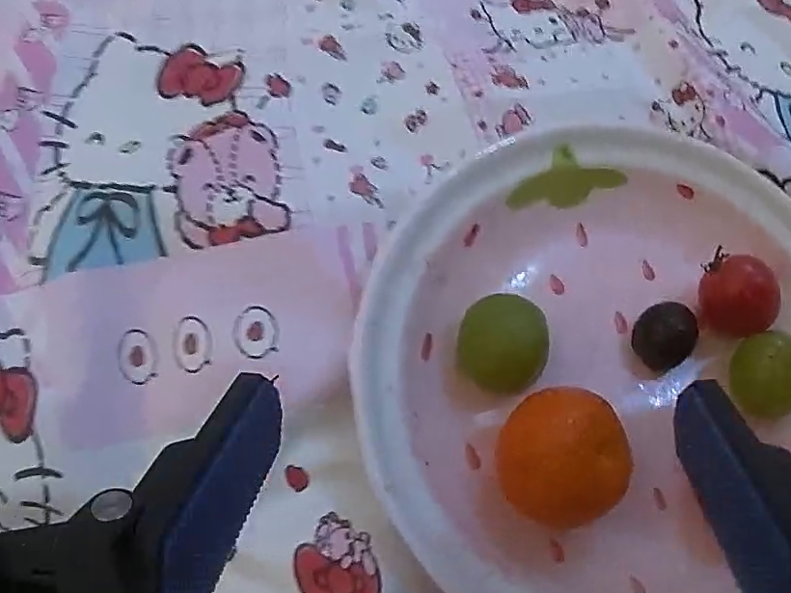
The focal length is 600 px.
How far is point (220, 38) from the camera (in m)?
0.249
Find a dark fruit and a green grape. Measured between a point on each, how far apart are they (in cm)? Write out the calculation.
Dark fruit: at (667, 329), depth ≈ 20.3 cm
Green grape: at (501, 341), depth ≈ 18.5 cm
Offset in the image plane ≈ 6.1 cm
Depth offset = 20.3 - 18.5 = 1.8 cm
Total distance = √(offset in the image plane² + depth offset²) = √(6.1² + 1.8²) = 6.4 cm
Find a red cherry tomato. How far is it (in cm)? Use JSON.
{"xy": [737, 293], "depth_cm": 20.4}
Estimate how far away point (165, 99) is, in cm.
22.8
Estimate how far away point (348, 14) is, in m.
0.269
